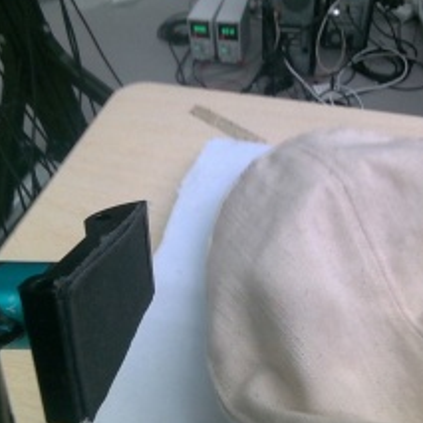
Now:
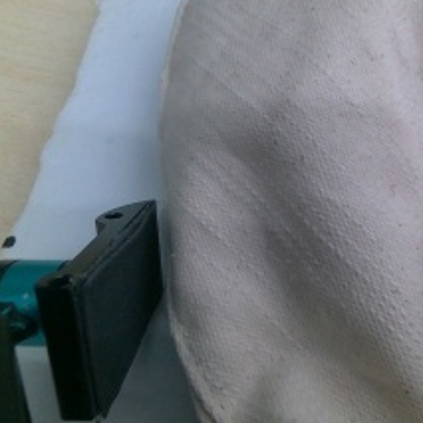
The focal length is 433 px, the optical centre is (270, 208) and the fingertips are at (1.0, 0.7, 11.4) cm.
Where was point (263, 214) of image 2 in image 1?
[250, 308]
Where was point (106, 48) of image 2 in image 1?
[180, 218]
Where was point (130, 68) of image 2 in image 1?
[193, 231]
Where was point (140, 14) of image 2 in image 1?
[200, 198]
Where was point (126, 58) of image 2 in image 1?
[191, 225]
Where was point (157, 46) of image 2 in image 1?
[208, 218]
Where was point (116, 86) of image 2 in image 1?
[184, 241]
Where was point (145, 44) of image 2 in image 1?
[202, 216]
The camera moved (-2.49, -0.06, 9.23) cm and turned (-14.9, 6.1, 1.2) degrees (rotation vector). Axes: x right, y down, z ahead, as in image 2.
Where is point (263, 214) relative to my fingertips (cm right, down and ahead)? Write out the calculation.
Same point in image 1: (250, 308)
Lens distortion: small
Corrected for the turn = (250, 308) rotated by (14.9, -6.1, -1.2) degrees = (205, 195)
Parallax in x = 205 - 263 = -58 px
Pixels from centre = 205 - 270 = -65 px
Depth = (focal length × move right - pixels from centre × move ahead) / parallax = (433 × (-2.49) - (-65) × 9.23) / (-58) = (-1078.17 - (-599.95)) / (-58) = -478.22 / (-58) = 8.2 cm
Right of the camera = (x - centre x) × depth / focal length = (263 - 270) × 8.2 / 433 = -0.1 cm
Down from the camera = (y - centre y) × depth / focal length = (214 - 208) × 8.2 / 433 = 0.1 cm
Offset = (right, down, depth) - fingertips = (-0.1, 0.1, 8.2) - (1.0, 0.7, 11.4) = (-1.1, -0.6, -3.2) cm
If I closed now, would that point be between the fingertips? maybe
